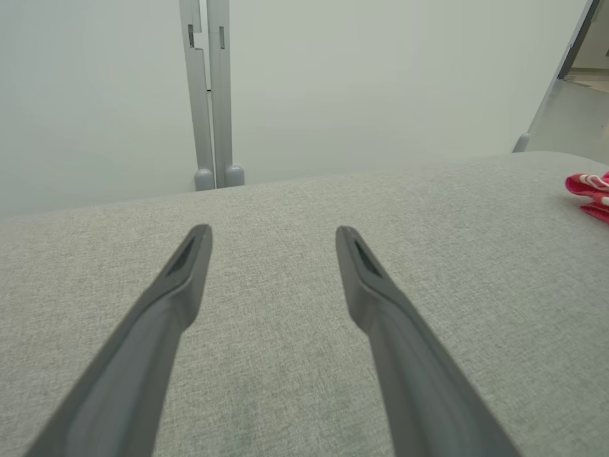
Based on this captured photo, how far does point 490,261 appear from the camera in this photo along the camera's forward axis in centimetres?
26.6

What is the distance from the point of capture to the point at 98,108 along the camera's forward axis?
1.586 feet

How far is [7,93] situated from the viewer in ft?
1.35

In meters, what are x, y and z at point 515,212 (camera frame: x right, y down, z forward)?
(0.214, -0.017, 0.340)

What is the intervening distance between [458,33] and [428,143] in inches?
10.36

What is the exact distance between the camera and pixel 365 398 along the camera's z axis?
0.542 ft

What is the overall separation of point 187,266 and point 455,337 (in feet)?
0.59

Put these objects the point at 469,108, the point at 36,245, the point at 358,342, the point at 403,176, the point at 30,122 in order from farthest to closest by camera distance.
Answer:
the point at 469,108 → the point at 30,122 → the point at 403,176 → the point at 36,245 → the point at 358,342

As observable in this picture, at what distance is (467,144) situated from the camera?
0.95 m

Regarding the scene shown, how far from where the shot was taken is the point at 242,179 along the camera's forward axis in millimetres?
685

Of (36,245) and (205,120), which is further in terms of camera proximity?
(205,120)

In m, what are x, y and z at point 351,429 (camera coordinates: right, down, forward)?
(0.022, 0.096, 0.153)

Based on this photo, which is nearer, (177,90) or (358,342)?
(358,342)

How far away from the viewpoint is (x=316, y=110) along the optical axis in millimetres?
672

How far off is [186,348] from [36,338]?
9.1 centimetres

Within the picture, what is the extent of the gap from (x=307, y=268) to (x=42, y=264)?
20.3 cm

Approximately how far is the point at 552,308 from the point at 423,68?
0.66 meters

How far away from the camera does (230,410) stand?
0.15 metres

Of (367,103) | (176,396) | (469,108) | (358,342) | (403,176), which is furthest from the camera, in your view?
(469,108)

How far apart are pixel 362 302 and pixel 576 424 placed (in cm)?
17.2

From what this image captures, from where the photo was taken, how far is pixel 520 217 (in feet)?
1.09

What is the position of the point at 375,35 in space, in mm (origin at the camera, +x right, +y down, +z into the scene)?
(146, -394, 634)

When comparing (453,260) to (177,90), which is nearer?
(453,260)
